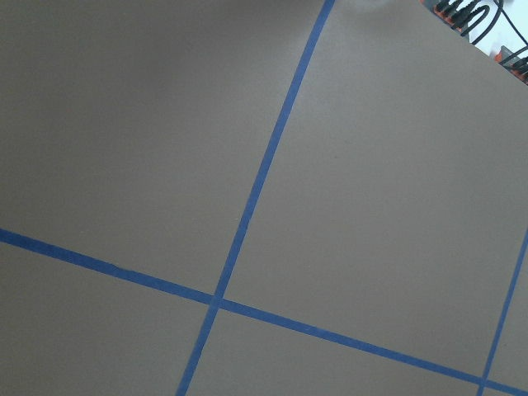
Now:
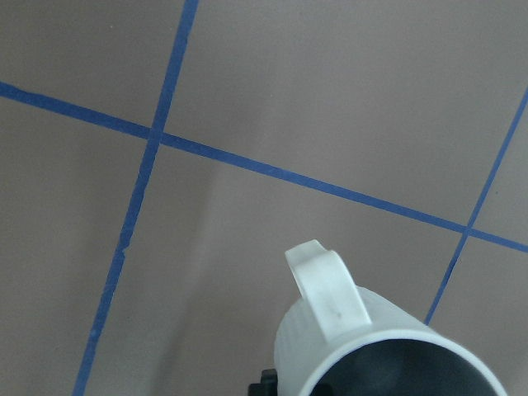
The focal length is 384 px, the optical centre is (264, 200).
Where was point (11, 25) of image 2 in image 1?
[120, 220]
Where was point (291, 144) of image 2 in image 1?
[325, 306]
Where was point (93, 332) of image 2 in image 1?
out of view
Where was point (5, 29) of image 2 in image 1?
[115, 223]
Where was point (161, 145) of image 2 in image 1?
[220, 309]
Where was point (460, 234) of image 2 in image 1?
[477, 386]
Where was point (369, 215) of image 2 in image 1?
[393, 369]
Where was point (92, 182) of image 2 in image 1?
[161, 343]
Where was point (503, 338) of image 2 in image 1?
out of view
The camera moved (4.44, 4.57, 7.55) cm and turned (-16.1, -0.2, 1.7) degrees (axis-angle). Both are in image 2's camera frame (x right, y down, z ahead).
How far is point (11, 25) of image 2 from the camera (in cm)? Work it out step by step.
In image 1: (120, 220)
Lens distortion: small
Without the rotation = (120, 220) rotated by (16.1, 0.2, -1.7) degrees = (117, 115)
Parallax in x = 117 - 11 = 106 px
Pixels from centre = 117 - 264 = -147 px
Depth = (focal length * move right - pixels from centre * move ahead) / parallax = (384 * 4.44 - (-147) * 7.55) / 106 = (1704.96 - (-1109.85)) / 106 = 2814.81 / 106 = 26.6 cm
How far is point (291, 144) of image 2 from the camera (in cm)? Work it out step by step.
In image 1: (325, 306)
Lens distortion: small
Without the rotation = (325, 306) rotated by (16.1, 0.2, -1.7) degrees = (326, 194)
Parallax in y = 194 - 144 = 50 px
Pixels from centre = 194 - 200 = -6 px
Depth = (focal length * move down - pixels from centre * move ahead) / parallax = (384 * 4.57 - (-6) * 7.55) / 50 = (1754.88 - (-45.3)) / 50 = 1800.18 / 50 = 36.0 cm
